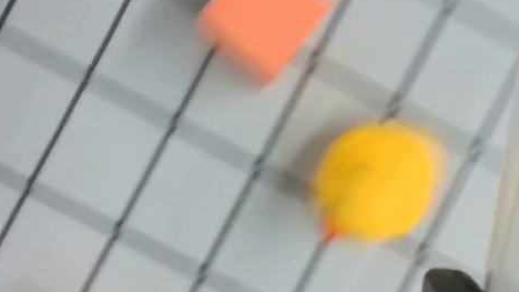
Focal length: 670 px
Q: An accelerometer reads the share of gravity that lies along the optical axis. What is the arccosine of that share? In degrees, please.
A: About 2 degrees.
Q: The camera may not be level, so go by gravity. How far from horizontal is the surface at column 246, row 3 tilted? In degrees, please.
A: About 6 degrees.
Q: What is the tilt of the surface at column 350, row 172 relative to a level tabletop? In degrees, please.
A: About 50 degrees.
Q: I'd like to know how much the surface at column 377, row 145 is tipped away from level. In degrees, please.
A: About 38 degrees.
